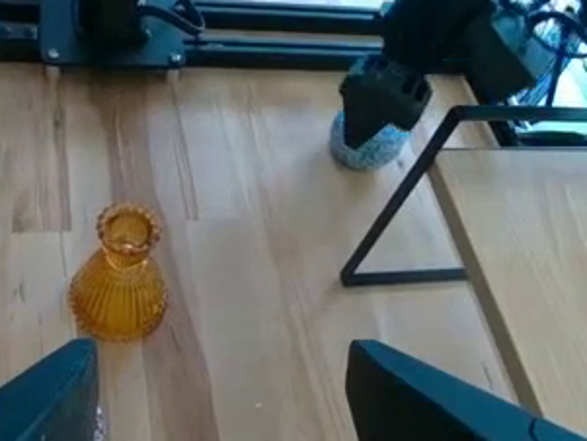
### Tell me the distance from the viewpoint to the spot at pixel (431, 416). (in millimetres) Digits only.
82

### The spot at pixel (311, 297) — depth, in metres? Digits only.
0.484

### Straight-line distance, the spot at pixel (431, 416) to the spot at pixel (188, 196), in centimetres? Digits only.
43.6

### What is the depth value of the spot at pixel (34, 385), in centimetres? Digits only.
7.9

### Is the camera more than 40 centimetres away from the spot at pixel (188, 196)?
Yes.

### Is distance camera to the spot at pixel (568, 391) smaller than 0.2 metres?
No.

